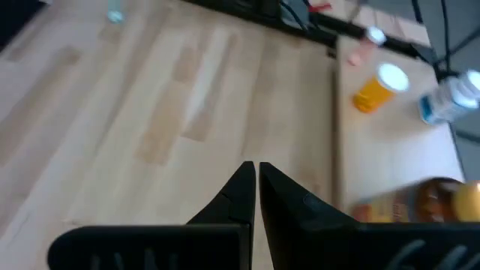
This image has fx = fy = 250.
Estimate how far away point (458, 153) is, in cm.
38.3
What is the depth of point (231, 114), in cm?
38.1
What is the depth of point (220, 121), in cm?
37.0
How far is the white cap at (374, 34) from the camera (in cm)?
38.1
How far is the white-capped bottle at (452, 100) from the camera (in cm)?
36.5
